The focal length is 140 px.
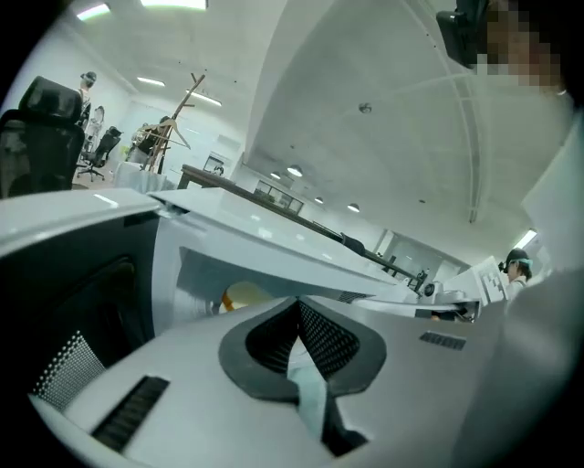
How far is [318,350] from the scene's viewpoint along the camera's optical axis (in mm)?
79

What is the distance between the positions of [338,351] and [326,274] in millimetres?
97

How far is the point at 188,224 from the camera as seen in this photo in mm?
95

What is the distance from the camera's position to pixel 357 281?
0.178m

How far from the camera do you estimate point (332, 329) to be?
2.72 inches

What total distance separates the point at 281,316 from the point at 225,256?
6.8cm

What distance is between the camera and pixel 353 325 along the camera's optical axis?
63mm

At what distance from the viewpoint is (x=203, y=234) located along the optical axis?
101mm

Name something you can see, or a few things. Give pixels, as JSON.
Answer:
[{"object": "food", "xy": [240, 295]}]

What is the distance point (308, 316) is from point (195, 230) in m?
0.111

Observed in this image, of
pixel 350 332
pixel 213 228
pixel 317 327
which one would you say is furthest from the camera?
pixel 213 228

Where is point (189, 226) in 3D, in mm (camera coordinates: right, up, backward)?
(-83, 3, -96)

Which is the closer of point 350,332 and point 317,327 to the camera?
point 350,332

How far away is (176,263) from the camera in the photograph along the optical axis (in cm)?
9.6

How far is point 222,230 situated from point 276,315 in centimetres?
7.8

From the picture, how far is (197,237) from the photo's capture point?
0.099 metres

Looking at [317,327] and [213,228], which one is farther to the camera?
[213,228]

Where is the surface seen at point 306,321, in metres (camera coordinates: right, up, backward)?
(0.010, -0.070, -0.095)
